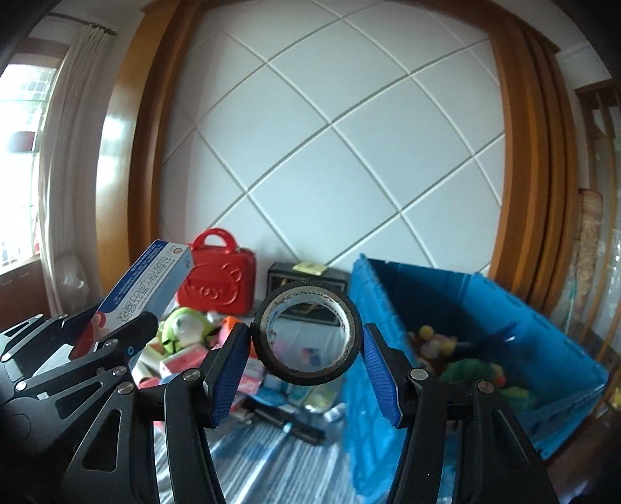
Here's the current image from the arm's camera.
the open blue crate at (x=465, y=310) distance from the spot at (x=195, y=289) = 89 centimeters
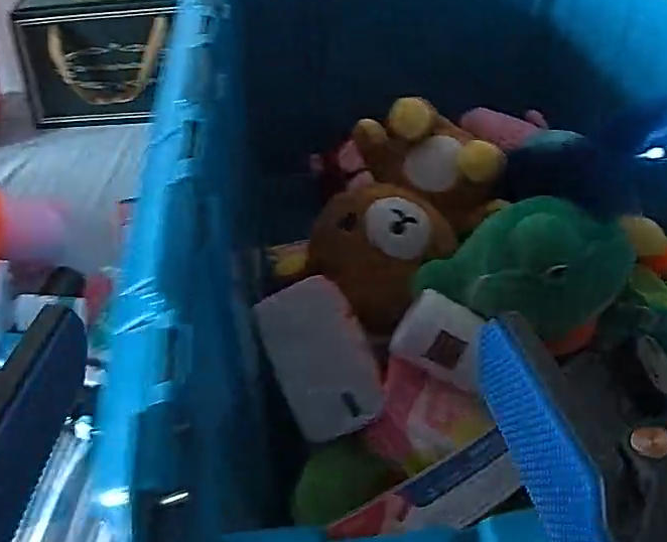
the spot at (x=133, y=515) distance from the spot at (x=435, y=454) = 25 centimeters
